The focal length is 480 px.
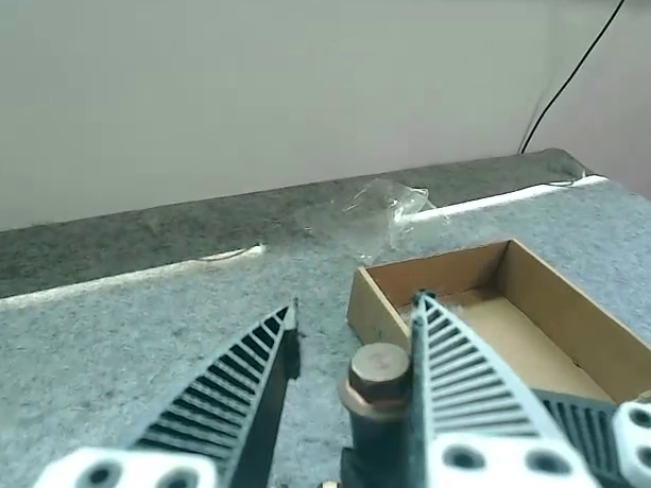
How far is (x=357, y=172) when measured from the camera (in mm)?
581

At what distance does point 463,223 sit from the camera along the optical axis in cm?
51.7

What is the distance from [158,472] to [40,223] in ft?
1.43

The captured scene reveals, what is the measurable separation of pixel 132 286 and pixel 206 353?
0.10 meters

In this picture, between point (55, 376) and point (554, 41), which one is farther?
point (554, 41)

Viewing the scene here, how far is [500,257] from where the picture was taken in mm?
407

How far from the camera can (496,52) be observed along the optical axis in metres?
0.58

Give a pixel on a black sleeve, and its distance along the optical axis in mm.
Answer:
[375,454], 119 mm

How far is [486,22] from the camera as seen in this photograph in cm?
55.0

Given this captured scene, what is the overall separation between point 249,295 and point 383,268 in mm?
111

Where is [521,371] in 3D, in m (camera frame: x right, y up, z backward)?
(0.141, -0.092, -0.347)

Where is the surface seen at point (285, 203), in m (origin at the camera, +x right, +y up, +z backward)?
(-0.043, 0.044, -0.512)

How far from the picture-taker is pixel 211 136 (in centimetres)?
46.9

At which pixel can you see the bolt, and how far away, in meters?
(376, 372), 0.116 meters

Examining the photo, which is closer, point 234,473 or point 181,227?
point 234,473

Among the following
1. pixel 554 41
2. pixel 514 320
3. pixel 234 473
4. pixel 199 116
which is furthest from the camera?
pixel 554 41

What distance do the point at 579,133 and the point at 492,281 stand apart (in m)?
0.46

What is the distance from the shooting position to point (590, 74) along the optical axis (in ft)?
2.26

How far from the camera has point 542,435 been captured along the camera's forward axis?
7.9 centimetres
